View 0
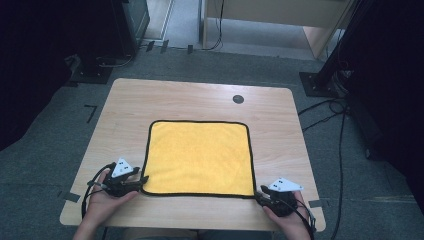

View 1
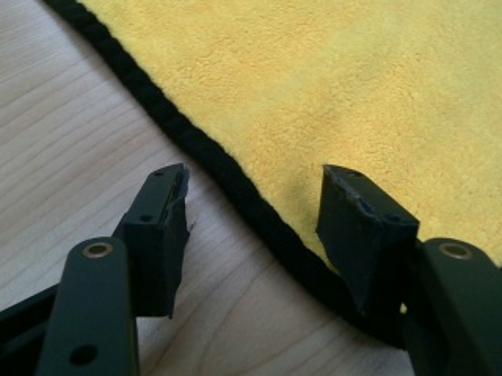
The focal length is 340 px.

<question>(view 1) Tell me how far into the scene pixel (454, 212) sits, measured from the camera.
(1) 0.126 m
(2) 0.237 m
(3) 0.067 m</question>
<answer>(1) 0.126 m</answer>
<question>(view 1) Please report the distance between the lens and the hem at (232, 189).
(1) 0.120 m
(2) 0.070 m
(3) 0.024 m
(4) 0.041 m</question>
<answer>(1) 0.120 m</answer>
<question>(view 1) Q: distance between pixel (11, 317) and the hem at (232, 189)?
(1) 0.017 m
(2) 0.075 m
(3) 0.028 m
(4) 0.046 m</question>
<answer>(2) 0.075 m</answer>
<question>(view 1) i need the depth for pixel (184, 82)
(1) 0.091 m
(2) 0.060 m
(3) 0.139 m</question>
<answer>(3) 0.139 m</answer>
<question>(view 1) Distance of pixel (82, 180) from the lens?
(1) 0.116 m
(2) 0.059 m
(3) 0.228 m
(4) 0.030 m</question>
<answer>(1) 0.116 m</answer>
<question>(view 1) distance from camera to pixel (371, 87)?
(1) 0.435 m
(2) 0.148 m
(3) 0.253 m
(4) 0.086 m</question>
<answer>(2) 0.148 m</answer>
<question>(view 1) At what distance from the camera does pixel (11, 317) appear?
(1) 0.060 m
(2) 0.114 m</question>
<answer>(1) 0.060 m</answer>
